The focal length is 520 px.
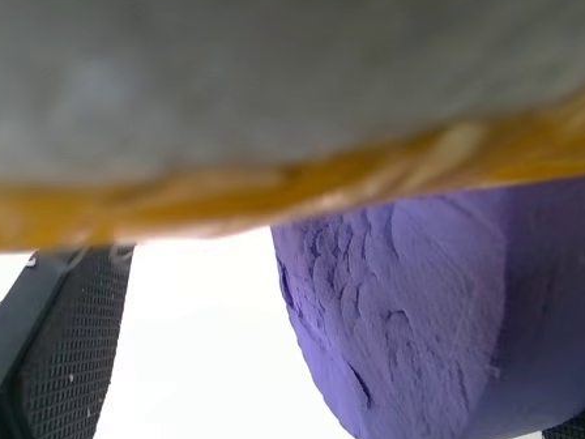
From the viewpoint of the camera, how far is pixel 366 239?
7.8 centimetres

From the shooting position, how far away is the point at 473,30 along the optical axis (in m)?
0.046

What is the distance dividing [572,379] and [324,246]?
0.044 meters

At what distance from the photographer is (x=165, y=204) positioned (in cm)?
5.5

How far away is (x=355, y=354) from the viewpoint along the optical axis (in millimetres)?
94

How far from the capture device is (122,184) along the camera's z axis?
5.2 cm

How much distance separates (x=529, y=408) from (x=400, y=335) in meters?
0.018

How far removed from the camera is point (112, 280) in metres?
0.082

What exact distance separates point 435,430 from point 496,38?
2.15 inches

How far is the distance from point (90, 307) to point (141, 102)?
0.041m

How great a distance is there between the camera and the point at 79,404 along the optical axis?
0.072m

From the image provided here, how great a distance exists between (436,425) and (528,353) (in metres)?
0.020

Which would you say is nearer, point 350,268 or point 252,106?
point 252,106

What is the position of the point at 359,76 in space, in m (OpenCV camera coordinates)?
(0.006, -0.013, 0.047)

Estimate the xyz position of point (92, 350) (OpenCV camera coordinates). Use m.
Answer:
(-0.030, 0.020, 0.075)

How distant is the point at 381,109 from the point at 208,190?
0.019 meters

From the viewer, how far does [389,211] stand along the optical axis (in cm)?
6.9

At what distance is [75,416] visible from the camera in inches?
2.80

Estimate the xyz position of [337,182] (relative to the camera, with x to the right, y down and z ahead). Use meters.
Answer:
(0.005, -0.004, 0.055)

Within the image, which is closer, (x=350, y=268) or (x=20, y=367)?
(x=20, y=367)
